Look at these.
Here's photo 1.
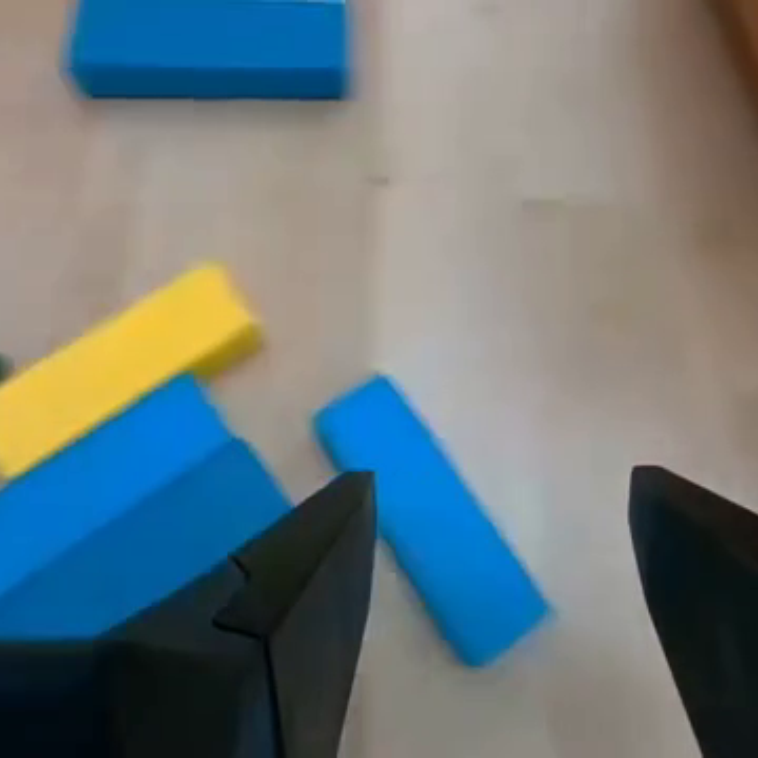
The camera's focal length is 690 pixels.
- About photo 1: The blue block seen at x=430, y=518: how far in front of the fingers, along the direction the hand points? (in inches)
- around 2.1 inches
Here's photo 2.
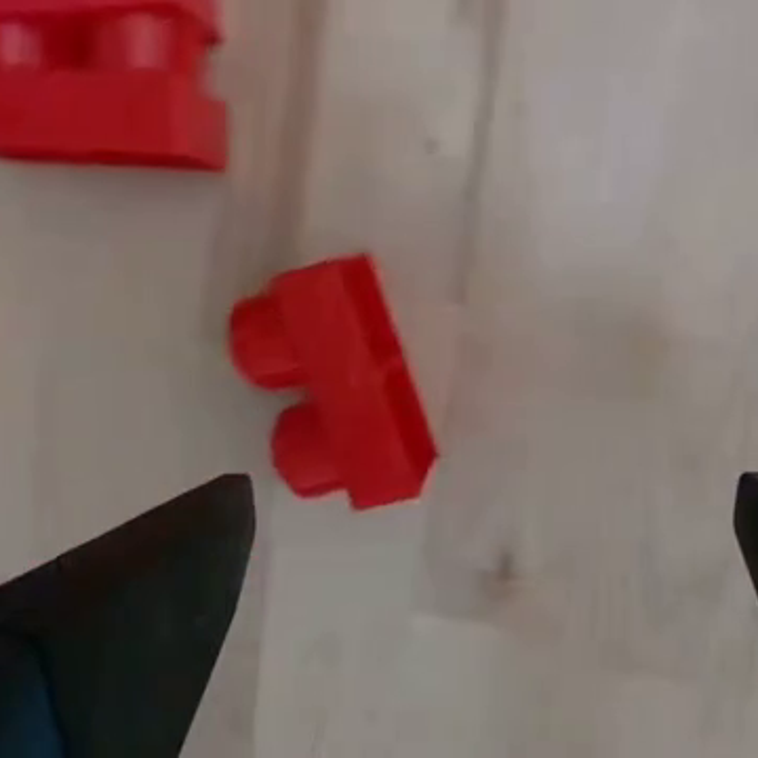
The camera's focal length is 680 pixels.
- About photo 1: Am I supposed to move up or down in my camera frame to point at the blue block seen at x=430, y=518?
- down
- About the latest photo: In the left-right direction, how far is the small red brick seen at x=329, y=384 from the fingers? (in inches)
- left 1.4 inches
